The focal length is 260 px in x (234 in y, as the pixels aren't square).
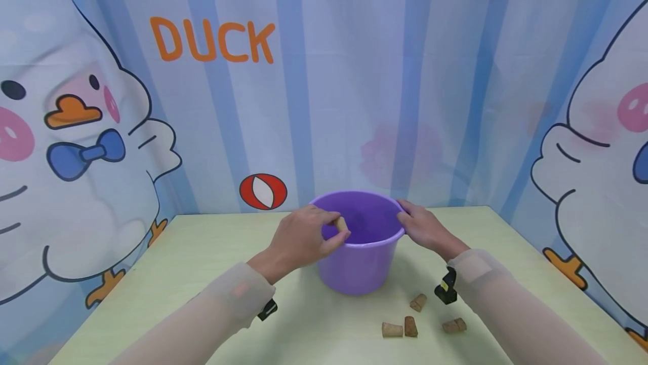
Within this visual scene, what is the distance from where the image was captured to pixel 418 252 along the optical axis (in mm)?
679

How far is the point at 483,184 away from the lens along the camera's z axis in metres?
0.798

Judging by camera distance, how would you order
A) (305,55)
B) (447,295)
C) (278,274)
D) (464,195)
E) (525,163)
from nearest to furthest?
(278,274), (447,295), (305,55), (525,163), (464,195)

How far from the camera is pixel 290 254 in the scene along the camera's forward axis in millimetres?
369

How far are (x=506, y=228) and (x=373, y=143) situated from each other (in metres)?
0.445

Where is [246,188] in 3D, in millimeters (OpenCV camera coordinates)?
(-233, 18, 784)

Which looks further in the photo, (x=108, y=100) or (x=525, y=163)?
(x=525, y=163)

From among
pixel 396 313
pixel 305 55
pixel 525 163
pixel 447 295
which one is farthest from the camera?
pixel 525 163

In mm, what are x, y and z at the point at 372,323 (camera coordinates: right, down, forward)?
(87, 288, 484)

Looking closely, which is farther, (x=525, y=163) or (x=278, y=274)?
(x=525, y=163)

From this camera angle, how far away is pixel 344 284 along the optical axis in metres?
0.537

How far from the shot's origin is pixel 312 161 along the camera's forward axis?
2.446ft

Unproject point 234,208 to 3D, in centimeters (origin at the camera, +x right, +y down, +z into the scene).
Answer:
(-28.4, 9.1, 82.3)

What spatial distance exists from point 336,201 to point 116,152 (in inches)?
19.66

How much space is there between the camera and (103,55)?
563mm

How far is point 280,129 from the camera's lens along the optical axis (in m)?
0.691

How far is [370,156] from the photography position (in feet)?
2.468

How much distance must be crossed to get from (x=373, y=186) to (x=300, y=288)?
392mm

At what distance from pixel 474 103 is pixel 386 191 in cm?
34.7

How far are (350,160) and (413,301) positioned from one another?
0.419 metres

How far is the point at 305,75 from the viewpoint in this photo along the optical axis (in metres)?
0.627

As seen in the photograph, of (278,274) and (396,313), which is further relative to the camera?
(396,313)

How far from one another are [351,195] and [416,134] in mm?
254
